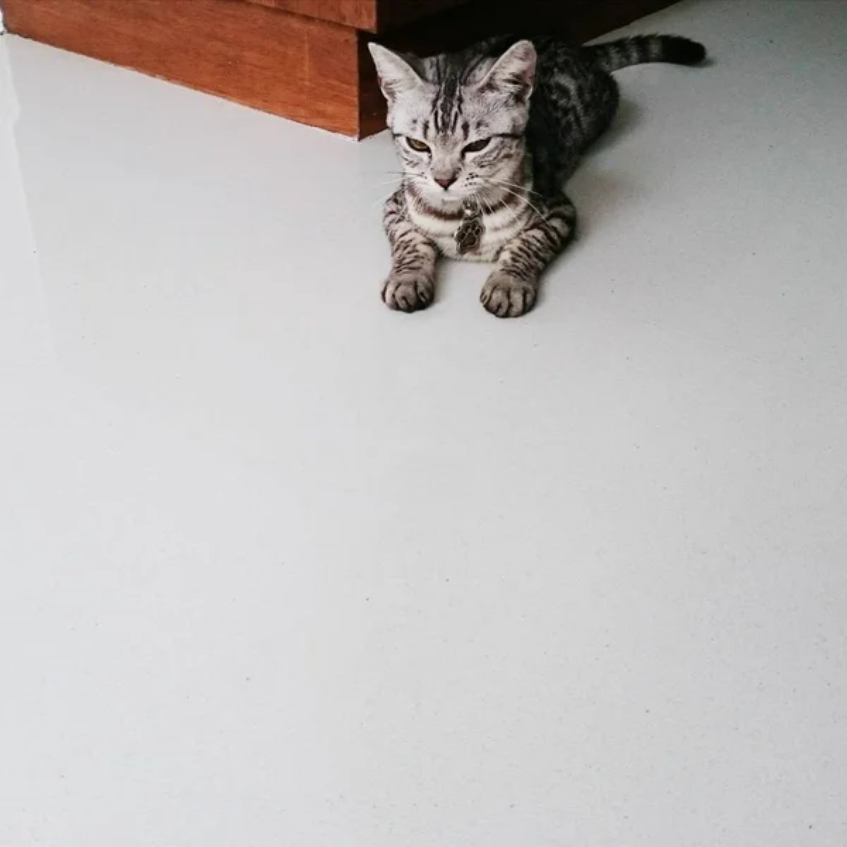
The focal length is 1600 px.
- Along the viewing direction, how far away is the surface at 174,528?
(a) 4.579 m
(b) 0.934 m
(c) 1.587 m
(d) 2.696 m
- (b)
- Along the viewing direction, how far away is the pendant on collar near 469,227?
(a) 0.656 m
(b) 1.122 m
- (b)
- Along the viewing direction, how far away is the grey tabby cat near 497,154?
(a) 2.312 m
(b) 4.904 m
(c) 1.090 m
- (c)
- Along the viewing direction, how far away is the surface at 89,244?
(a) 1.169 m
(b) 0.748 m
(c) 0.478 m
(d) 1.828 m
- (a)
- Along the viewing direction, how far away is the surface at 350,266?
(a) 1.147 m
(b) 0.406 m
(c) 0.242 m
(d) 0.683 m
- (a)
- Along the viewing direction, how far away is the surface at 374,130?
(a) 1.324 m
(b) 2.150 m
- (a)
